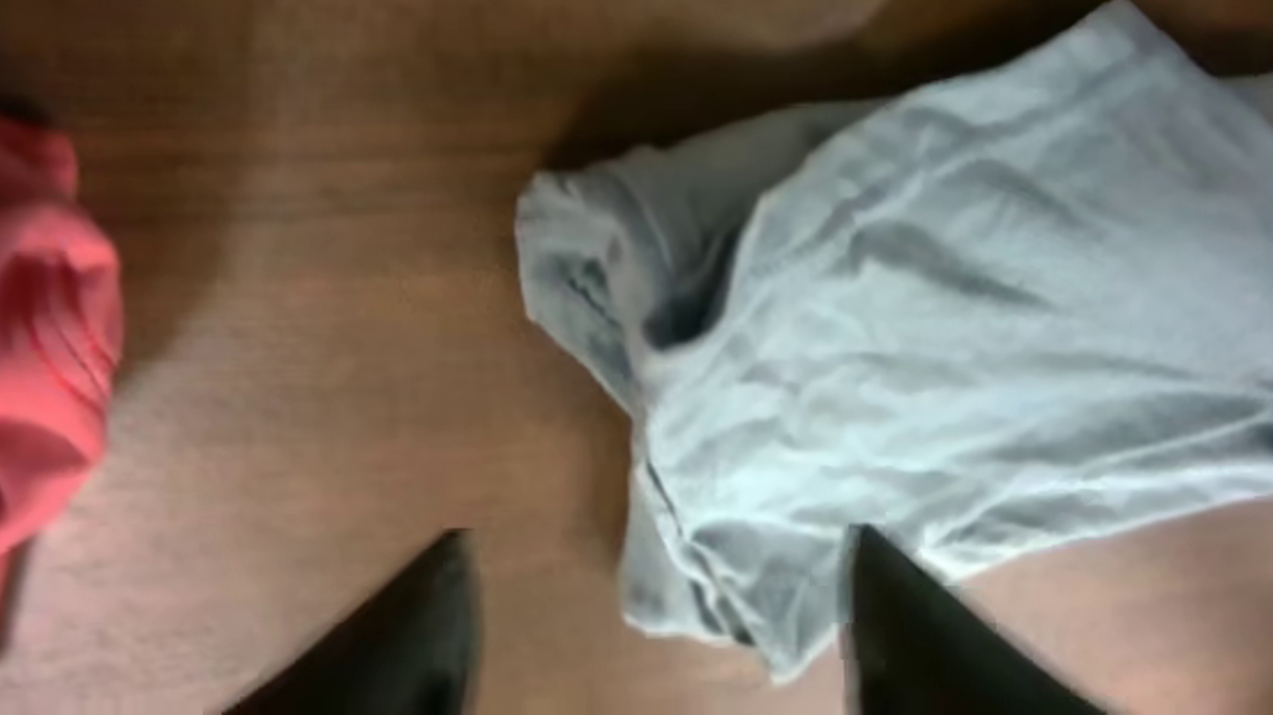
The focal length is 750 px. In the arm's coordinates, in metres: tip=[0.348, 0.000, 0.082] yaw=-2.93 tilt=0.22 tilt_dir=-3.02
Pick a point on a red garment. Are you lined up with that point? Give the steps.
Red garment: pixel (35, 430)
Where the gripper would land: (581, 280)
Offset right in the picture ≈ -0.101 m
Offset up in the picture ≈ -0.008 m
Picture right, in the arm's axes = (cos(yaw), sin(yaw)) = (cos(-2.93), sin(-2.93)) = (-0.978, -0.210)
Picture up, in the arm's axes = (-sin(yaw), cos(yaw)) = (0.210, -0.978)
Move = offset right × picture right + offset up × picture up = -0.101 × (-0.978, -0.210) + (-0.008) × (0.210, -0.978) = (0.097, 0.029) m
New position = tip + move = (0.348, 0.000) + (0.097, 0.029) = (0.445, 0.029) m
Distance to move = √(0.097² + 0.029²) = 0.101 m
Lined up (within 0.02 m)? 0.101 ≥ 0.02, so no
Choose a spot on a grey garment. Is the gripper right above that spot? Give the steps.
Grey garment: pixel (974, 314)
Where the gripper would land: (581, 280)
Offset right in the picture ≈ 0.093 m
Offset up in the picture ≈ -0.011 m
Picture right, in the arm's axes = (cos(yaw), sin(yaw)) = (cos(-2.93), sin(-2.93)) = (-0.978, -0.210)
Picture up, in the arm's axes = (-sin(yaw), cos(yaw)) = (0.210, -0.978)
Move = offset right × picture right + offset up × picture up = 0.093 × (-0.978, -0.210) + (-0.011) × (0.210, -0.978) = (-0.093, -0.009) m
New position = tip + move = (0.348, 0.000) + (-0.093, -0.009) = (0.255, -0.009) m
Distance to move = √((-0.093)² + (-0.009)²) = 0.093 m
Lined up (within 0.02 m)? 0.093 ≥ 0.02, so no
